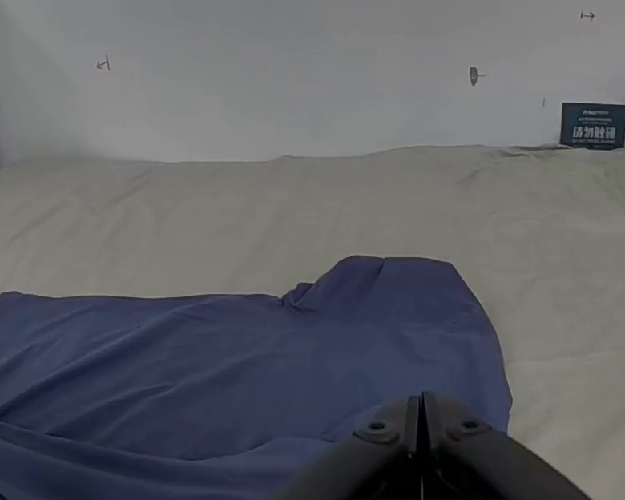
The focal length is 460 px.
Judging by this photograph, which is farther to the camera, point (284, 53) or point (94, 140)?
point (94, 140)

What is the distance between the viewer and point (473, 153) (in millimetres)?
944

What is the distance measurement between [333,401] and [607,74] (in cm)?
98.8

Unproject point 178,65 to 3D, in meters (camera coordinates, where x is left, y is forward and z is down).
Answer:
(0.365, 1.095, -0.457)

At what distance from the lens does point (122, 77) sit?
1.144 m

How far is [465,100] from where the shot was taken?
3.220ft

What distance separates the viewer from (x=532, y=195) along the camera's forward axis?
0.710 m

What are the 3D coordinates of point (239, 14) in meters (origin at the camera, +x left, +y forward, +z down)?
(0.200, 1.001, -0.551)

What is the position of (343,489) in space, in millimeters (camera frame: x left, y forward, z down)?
(-3, 72, 41)

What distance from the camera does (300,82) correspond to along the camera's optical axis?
1.047 metres

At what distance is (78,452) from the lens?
36.4cm

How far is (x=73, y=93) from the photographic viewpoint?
47.33 inches

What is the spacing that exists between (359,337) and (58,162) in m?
1.180

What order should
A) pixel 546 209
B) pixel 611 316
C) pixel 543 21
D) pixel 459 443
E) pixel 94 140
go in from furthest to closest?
pixel 94 140 → pixel 543 21 → pixel 546 209 → pixel 611 316 → pixel 459 443

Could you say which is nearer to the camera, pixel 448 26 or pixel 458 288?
pixel 458 288

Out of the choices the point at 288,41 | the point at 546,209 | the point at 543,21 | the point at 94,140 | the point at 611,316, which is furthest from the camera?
the point at 94,140

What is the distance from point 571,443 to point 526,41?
35.66 inches

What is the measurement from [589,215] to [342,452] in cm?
68.1

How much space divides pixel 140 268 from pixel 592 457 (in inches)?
23.63

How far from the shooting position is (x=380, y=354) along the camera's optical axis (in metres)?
0.436

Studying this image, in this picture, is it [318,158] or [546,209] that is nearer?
[546,209]

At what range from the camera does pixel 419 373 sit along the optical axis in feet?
1.325

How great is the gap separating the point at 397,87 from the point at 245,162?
0.404m
